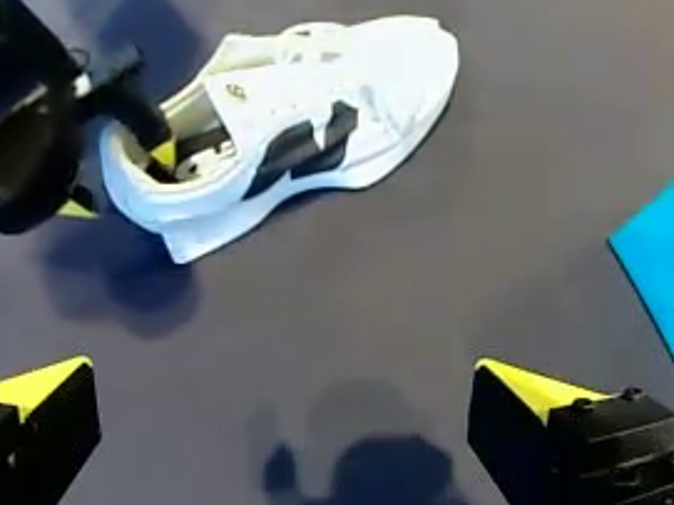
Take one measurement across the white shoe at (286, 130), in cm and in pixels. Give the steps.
Actual size ≈ 12.7 cm
Edges: (246, 34), (312, 193)
Size in the image = sqrt((312 - 246)^2 + (193 - 34)^2) = 172 px
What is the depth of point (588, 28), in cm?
44.6
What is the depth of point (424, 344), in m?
0.351
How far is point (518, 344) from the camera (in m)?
0.340
